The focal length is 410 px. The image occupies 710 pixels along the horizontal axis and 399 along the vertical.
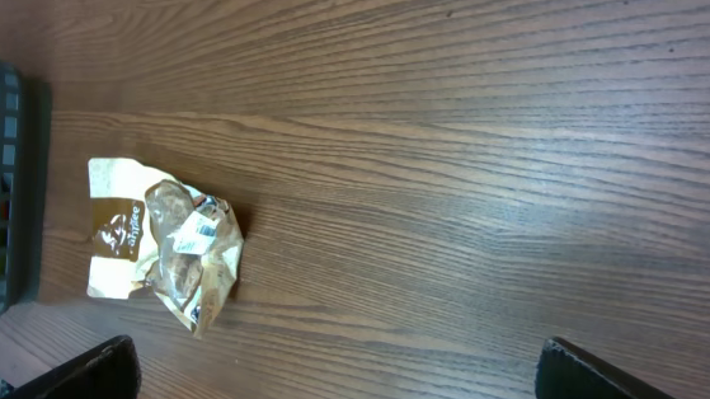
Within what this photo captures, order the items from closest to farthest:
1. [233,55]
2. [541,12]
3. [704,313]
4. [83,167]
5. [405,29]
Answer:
[704,313], [541,12], [405,29], [233,55], [83,167]

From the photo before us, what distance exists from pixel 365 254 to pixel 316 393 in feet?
0.45

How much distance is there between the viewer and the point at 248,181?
1.327 feet

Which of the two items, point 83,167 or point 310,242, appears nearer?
point 310,242

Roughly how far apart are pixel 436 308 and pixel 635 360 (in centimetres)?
12.9

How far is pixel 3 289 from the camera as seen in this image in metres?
0.53

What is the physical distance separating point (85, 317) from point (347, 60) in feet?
1.56

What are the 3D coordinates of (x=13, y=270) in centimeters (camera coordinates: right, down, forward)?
(-47.6, 9.8, 54.3)

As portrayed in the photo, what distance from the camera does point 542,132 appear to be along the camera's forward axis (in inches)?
11.48

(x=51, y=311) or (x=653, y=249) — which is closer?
(x=653, y=249)

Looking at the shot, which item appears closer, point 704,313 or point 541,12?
point 704,313

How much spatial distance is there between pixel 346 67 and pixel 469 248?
18.4cm

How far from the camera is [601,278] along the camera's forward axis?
0.27 metres

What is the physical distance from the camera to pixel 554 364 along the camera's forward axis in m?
0.09

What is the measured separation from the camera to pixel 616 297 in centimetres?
27.0

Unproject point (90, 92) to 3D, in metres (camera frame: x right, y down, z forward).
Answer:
(-0.349, -0.142, 0.527)

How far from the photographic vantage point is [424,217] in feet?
1.07

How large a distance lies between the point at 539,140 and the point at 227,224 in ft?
0.87

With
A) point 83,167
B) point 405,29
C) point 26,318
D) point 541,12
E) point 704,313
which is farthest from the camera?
point 26,318

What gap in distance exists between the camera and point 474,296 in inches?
12.15

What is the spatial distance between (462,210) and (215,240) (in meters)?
0.22

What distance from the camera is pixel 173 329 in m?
0.45

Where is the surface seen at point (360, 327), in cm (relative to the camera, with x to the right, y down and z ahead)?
(0.4, 10.9, 34.9)
